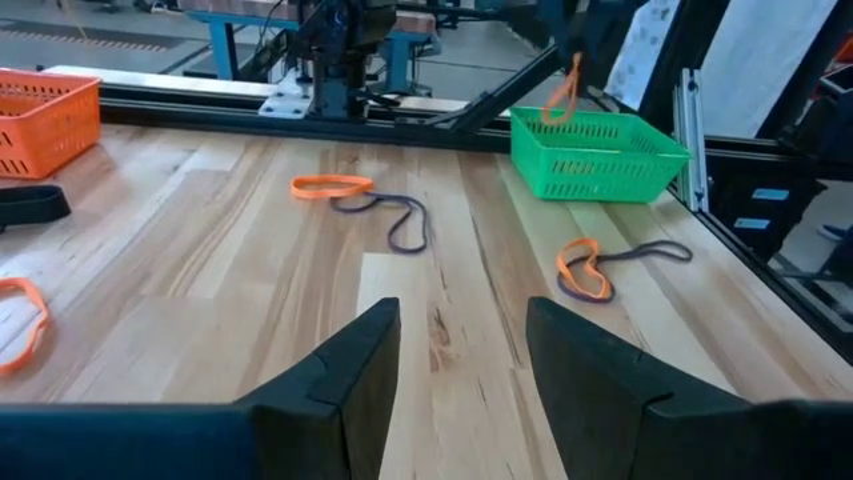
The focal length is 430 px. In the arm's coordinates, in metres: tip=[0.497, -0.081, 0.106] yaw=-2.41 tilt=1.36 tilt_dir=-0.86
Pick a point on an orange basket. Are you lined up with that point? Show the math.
Orange basket: at (31, 152)
Where the gripper would land, going straight down: below the picture
Offset right in the picture ~ -0.317 m
Offset up in the picture ~ 0.240 m
Picture right, in the arm's axes = (cos(yaw), sin(yaw)) = (cos(-2.41), sin(-2.41)) = (-0.744, -0.668)
Picture up, in the arm's axes = (-sin(yaw), cos(yaw)) = (0.668, -0.744)
Move = offset right * picture right + offset up * picture up = -0.317 * (-0.744, -0.668) + 0.240 * (0.668, -0.744) = (0.396, 0.033) m
New position = tip + move = (0.497, -0.081) + (0.396, 0.033) = (0.893, -0.048) m
Distance to move = sqrt(0.396**2 + 0.033**2) = 0.397 m
Lined up (within 0.02 m)? 0.397 >= 0.02, so no
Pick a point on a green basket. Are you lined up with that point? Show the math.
Green basket: at (600, 159)
Where the gripper would land, going straight down: below the picture
Offset right in the picture ~ 0.149 m
Offset up in the picture ~ 0.284 m
Picture right, in the arm's axes = (cos(yaw), sin(yaw)) = (cos(-2.41), sin(-2.41)) = (-0.744, -0.668)
Picture up, in the arm's axes = (-sin(yaw), cos(yaw)) = (0.668, -0.744)
Move = offset right * picture right + offset up * picture up = 0.149 * (-0.744, -0.668) + 0.284 * (0.668, -0.744) = (0.079, -0.311) m
New position = tip + move = (0.497, -0.081) + (0.079, -0.311) = (0.576, -0.392) m
Distance to move = sqrt(0.079**2 + (-0.311)**2) = 0.321 m
Lined up (within 0.02 m)? 0.321 >= 0.02, so no
